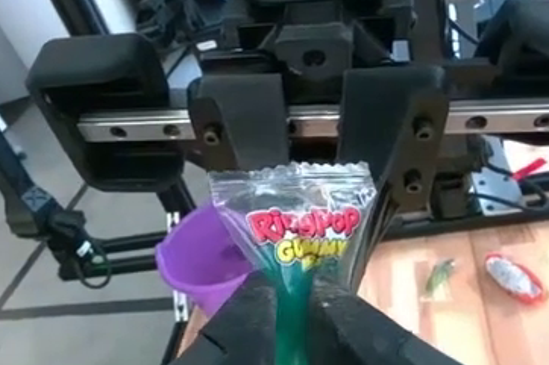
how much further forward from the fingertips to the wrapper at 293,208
about 15 mm
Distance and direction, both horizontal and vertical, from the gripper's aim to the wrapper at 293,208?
left by 1 mm, up by 16 mm
